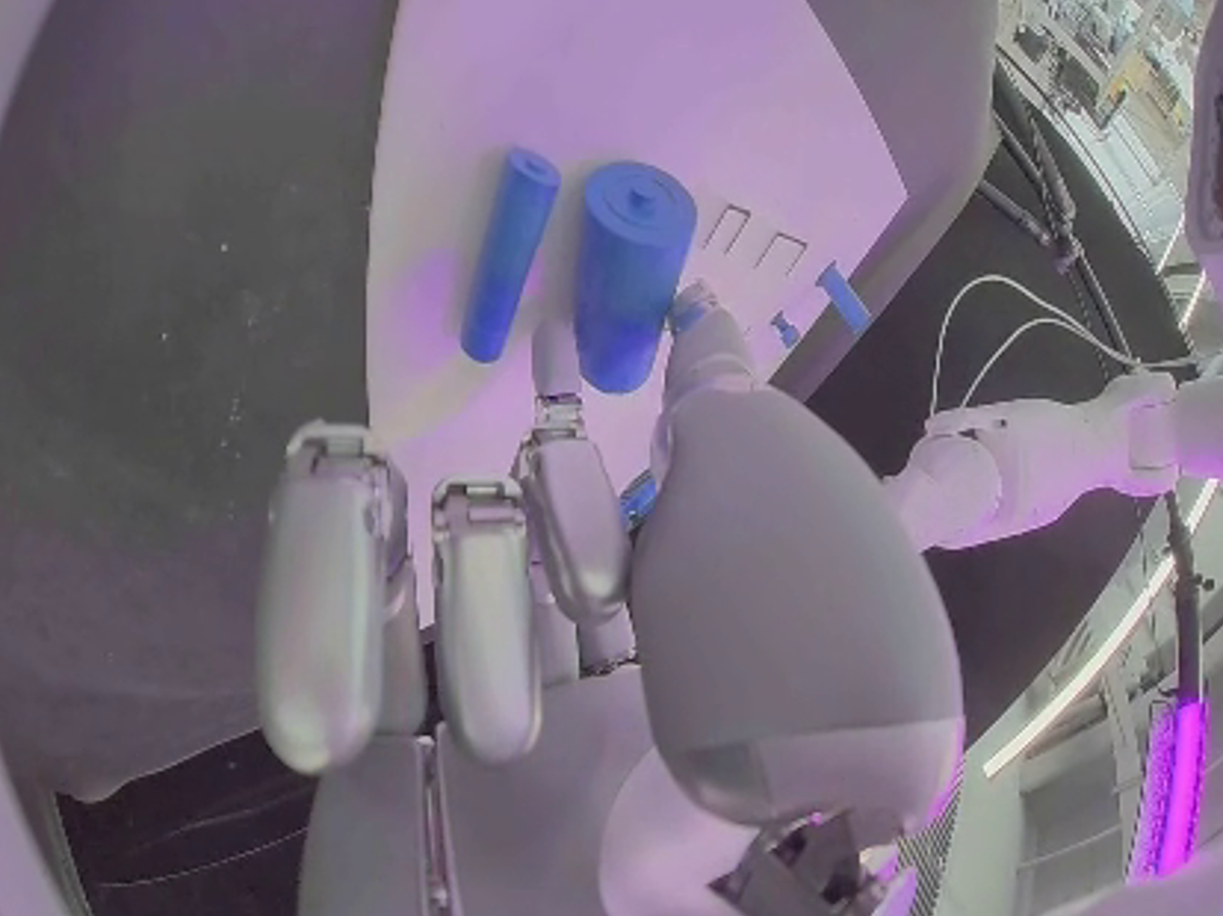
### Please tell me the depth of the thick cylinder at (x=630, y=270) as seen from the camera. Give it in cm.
10.7 centimeters.

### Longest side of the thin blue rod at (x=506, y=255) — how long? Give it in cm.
5.1 centimeters.

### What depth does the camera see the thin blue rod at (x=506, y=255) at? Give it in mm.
95 millimeters.

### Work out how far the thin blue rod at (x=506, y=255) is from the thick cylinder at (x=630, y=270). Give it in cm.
3.4 centimeters.

